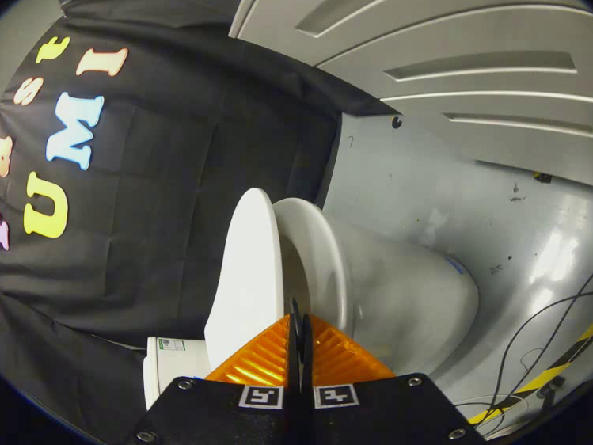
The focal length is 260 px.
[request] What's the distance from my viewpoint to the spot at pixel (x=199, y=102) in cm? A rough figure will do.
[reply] about 87 cm
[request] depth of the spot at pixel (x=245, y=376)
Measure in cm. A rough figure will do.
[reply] about 9 cm
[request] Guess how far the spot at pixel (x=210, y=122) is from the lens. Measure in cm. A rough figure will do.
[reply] about 91 cm
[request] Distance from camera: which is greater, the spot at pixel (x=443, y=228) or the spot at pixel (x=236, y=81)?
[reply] the spot at pixel (x=236, y=81)
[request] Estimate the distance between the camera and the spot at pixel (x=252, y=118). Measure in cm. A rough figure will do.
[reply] about 97 cm
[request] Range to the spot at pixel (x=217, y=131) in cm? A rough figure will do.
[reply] about 93 cm
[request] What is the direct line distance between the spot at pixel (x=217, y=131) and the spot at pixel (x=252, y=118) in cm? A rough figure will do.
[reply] about 16 cm
